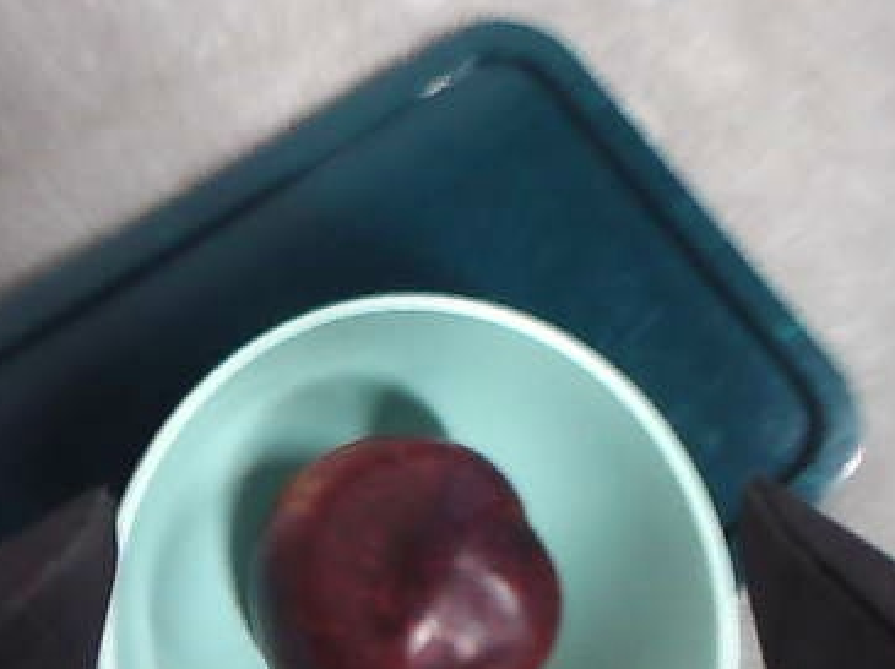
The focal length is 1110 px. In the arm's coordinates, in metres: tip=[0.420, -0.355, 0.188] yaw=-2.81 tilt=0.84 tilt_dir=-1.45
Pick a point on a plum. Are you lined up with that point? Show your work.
Plum: at (408, 591)
Where the gripper would land if lowered straight down: (322, 635)
Error right in the image ≈ 0.015 m
Error up in the image ≈ 0.007 m
Image right, in the arm's axes = (cos(yaw), sin(yaw)) = (cos(-2.81), sin(-2.81)) = (-0.946, -0.326)
Image up, in the arm's axes = (-sin(yaw), cos(yaw)) = (0.326, -0.946)
Move = error right × image right + error up × image up = 0.015 × (-0.946, -0.326) + 0.007 × (0.326, -0.946) = (-0.012, -0.012) m
Goal = tip + move = (0.420, -0.355) + (-0.012, -0.012) = (0.408, -0.367) m
Distance to move = √((-0.012)² + (-0.012)²) = 0.017 m
Lined up (within 0.02 m)? 0.017 < 0.02, so yes
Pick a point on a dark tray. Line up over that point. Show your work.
Dark tray: at (562, 202)
Where the gripper would land if lowered straight down: (322, 635)
Error right in the image ≈ 0.068 m
Error up in the image ≈ 0.121 m
Image right, in the arm's axes = (cos(yaw), sin(yaw)) = (cos(-2.81), sin(-2.81)) = (-0.946, -0.326)
Image up, in the arm's axes = (-sin(yaw), cos(yaw)) = (0.326, -0.946)
Move = error right × image right + error up × image up = 0.068 × (-0.946, -0.326) + 0.121 × (0.326, -0.946) = (-0.025, -0.137) m
Goal = tip + move = (0.420, -0.355) + (-0.025, -0.137) = (0.395, -0.492) m
Distance to move = √((-0.025)² + (-0.137)²) = 0.139 m
Lined up before the move (within 0.02 m)? 0.139 ≥ 0.02, so no
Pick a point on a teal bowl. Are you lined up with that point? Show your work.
Teal bowl: at (660, 643)
Where the gripper would land if lowered straight down: (322, 635)
Error right in the image ≈ 0.072 m
Error up in the image ≈ 0.001 m
Image right, in the arm's axes = (cos(yaw), sin(yaw)) = (cos(-2.81), sin(-2.81)) = (-0.946, -0.326)
Image up, in the arm's axes = (-sin(yaw), cos(yaw)) = (0.326, -0.946)
Move = error right × image right + error up × image up = 0.072 × (-0.946, -0.326) + 0.001 × (0.326, -0.946) = (-0.068, -0.024) m
Goal = tip + move = (0.420, -0.355) + (-0.068, -0.024) = (0.352, -0.379) m
Distance to move = √((-0.068)² + (-0.024)²) = 0.072 m
Lined up (within 0.02 m)? 0.072 ≥ 0.02, so no
